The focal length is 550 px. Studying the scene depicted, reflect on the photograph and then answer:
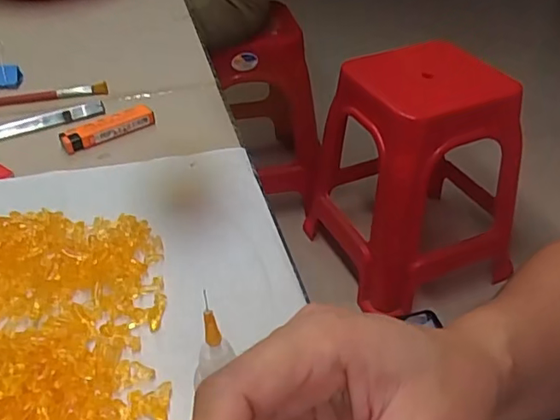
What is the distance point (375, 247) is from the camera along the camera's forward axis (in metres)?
1.151

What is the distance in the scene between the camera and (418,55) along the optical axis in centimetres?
107.9

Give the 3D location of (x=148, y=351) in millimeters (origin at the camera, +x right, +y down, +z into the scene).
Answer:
(-73, 78, 306)

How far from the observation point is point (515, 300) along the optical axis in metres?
0.257

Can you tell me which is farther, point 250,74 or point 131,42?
point 250,74

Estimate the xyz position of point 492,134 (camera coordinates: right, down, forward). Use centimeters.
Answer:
(39.5, -14.0, 102.4)

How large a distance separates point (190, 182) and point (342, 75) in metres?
0.754

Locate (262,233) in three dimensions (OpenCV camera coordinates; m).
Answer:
(-0.012, 0.016, 0.379)

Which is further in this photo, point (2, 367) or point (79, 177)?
point (79, 177)

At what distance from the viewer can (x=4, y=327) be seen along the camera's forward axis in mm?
319

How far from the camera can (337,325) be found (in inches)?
6.26

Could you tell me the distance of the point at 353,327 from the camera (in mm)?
161

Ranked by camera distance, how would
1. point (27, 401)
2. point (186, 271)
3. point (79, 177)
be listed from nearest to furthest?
point (27, 401) → point (186, 271) → point (79, 177)

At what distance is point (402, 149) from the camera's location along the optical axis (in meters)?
1.024

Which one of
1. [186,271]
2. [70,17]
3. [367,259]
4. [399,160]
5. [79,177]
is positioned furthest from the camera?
[367,259]

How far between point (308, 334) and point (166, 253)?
22.3cm

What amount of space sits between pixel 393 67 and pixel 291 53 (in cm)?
30.6

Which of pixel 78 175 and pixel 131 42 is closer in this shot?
pixel 78 175

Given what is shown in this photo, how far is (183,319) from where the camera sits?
1.052 ft

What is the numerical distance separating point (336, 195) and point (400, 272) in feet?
1.131

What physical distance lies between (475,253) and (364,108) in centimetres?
41.3

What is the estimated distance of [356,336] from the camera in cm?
15.9

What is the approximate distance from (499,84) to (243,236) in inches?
31.52
